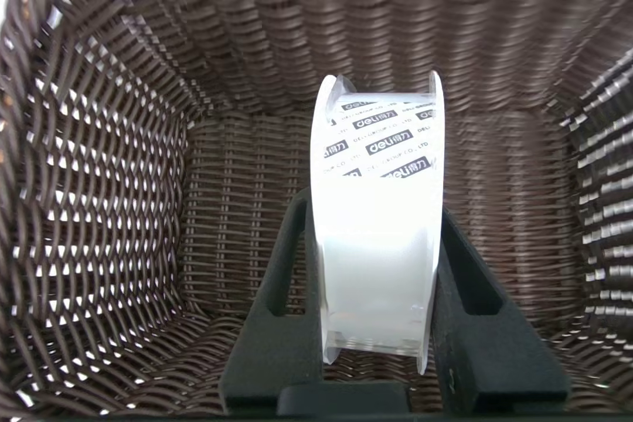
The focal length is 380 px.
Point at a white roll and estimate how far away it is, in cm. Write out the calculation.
Location: (377, 130)
Endpoints: (314, 219), (440, 223)
Apparent size = sqrt((440 - 314)^2 + (223 - 219)^2) = 126 px
Actual size ≈ 4.0 cm
Depth = focal length * actual size / apparent size = 380 * 4.0 / 126 = 12.1 cm
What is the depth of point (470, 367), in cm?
8.7
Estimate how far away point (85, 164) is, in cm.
17.7
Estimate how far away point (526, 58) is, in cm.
19.1
